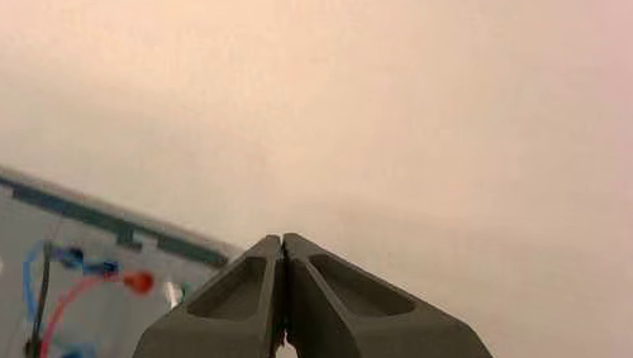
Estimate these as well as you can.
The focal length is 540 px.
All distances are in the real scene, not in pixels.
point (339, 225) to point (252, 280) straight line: 31.2 centimeters
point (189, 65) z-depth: 43.4 centimeters
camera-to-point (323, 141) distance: 42.9 centimeters
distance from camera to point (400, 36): 45.4 centimeters
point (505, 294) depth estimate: 41.4 centimeters
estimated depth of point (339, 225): 41.5 centimeters
